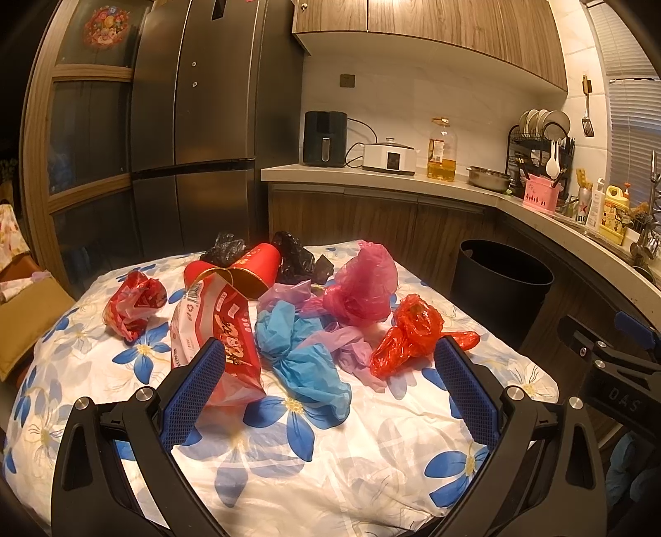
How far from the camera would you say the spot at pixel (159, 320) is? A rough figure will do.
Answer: 309 mm
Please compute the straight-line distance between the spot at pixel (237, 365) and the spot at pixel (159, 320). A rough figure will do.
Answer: 192 mm
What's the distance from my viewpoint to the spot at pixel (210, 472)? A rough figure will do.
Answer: 143 mm
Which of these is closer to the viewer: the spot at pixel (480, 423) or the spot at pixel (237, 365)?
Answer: The spot at pixel (480, 423)
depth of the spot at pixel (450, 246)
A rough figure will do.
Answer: 999 mm
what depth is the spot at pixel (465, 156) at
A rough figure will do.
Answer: 1290 mm
